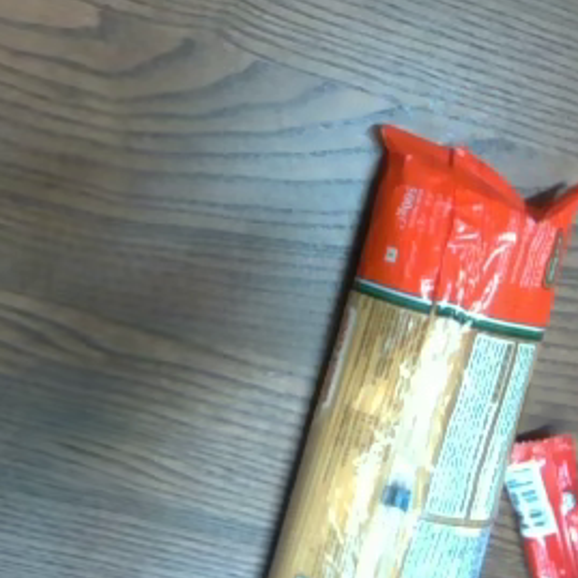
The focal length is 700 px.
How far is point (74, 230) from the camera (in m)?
0.289
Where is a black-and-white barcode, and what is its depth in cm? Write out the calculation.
Location: (523, 480)
Opposite edges: (520, 464), (539, 535)
Span in the image = √((539 - 520)² + (535 - 464)²) = 73 px
True span ≈ 3.4 cm
Distance = focal length × true span / span in the image = 700 × 3.4 / 73 = 32.6 cm
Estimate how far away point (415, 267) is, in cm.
27.5
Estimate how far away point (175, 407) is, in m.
0.296
